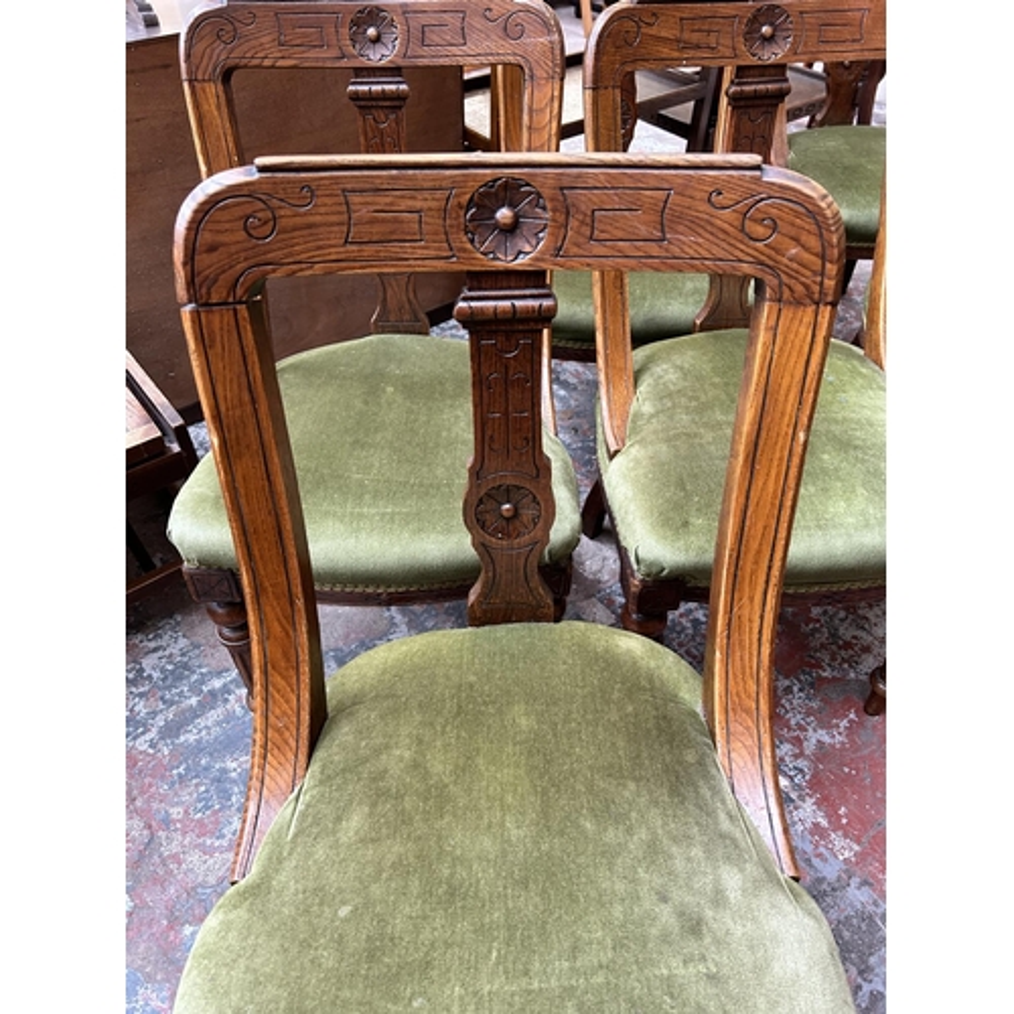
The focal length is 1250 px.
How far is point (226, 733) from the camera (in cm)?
163.0
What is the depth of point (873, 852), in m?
1.474
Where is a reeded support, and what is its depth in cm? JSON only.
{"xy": [508, 447], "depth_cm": 98.0}
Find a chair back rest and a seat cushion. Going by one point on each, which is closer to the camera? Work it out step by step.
Chair back rest: at (503, 353), depth ≈ 93.0 cm
Seat cushion: at (376, 469), depth ≈ 130.5 cm
Depths: 93.0 < 130.5
Answer: chair back rest
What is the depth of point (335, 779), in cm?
98.6
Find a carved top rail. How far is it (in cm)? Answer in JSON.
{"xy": [505, 222], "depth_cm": 86.2}
